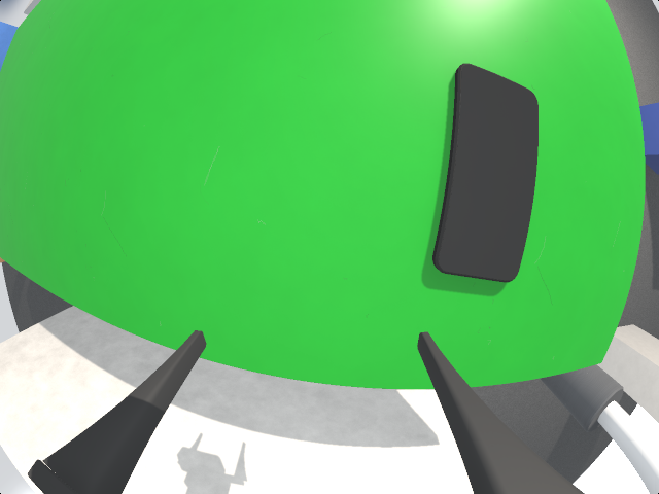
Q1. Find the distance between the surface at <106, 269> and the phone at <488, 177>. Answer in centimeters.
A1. Around 32.1 cm, point to point.

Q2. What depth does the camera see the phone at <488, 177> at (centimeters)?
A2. Around 13.6 cm.

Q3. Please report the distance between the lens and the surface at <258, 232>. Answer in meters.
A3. 0.160 m, roughly.

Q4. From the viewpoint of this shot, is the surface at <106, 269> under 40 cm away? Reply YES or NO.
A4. YES

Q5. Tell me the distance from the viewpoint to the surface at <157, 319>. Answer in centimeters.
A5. It's about 18.1 cm away.

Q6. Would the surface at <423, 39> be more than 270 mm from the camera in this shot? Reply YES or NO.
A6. NO

